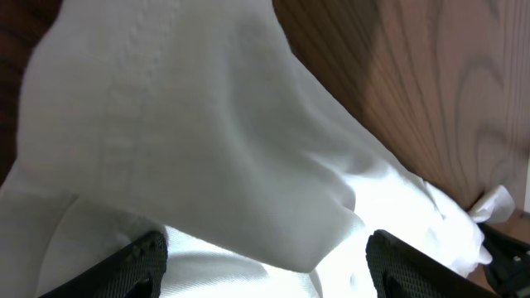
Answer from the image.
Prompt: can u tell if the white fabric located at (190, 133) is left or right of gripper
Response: left

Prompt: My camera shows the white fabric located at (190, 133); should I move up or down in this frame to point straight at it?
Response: up

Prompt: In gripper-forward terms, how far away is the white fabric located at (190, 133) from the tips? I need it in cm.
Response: 0.7

